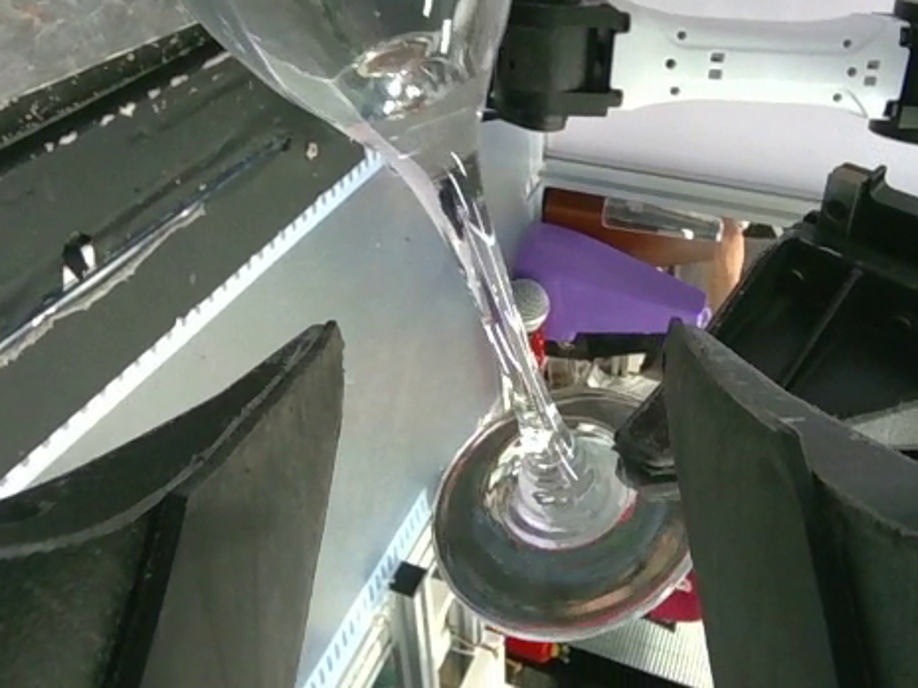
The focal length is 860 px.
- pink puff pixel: No pink puff visible
